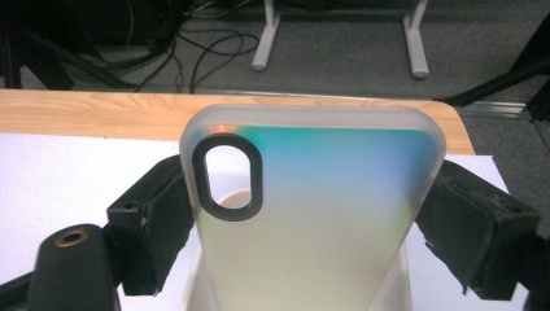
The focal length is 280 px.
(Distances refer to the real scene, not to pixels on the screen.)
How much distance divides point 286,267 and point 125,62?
1.618m

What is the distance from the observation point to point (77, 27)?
1204mm

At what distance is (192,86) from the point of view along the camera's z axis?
1351 millimetres

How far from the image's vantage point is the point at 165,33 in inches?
58.77

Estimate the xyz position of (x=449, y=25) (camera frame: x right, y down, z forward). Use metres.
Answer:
(0.939, -0.696, 1.498)

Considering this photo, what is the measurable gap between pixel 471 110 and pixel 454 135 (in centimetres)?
105.0

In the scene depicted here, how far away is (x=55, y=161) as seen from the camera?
299mm

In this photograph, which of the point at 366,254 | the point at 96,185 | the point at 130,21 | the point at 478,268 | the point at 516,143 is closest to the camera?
the point at 478,268

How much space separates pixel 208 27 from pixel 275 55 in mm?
492

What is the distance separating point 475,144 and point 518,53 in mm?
651

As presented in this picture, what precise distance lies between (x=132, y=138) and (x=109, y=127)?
0.040 meters

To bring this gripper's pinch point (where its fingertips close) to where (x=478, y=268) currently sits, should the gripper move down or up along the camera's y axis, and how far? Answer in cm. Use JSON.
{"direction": "down", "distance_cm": 2.1}

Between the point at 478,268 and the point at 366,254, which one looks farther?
the point at 366,254

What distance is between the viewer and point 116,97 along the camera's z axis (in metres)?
0.385

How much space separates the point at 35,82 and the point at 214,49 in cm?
88.1

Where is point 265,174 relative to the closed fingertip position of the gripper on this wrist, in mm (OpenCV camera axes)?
(-11, -2, -39)

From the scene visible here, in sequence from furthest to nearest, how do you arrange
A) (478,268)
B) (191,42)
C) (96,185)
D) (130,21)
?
(191,42) → (130,21) → (96,185) → (478,268)

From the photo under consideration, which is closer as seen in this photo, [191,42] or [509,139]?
[509,139]

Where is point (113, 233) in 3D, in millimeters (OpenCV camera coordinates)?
(-37, 18, 65)

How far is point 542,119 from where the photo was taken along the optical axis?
1105mm

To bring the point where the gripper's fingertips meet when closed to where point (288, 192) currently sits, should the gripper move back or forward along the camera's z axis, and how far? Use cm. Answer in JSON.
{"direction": "back", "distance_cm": 3.6}

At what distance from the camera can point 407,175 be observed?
2.88 inches

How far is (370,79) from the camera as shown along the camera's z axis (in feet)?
4.269

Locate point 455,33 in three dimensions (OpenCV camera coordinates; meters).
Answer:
(0.946, -0.636, 1.456)

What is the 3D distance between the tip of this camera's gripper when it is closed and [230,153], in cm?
18.6

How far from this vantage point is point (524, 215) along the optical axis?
0.199 ft

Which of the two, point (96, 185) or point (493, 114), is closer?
point (96, 185)
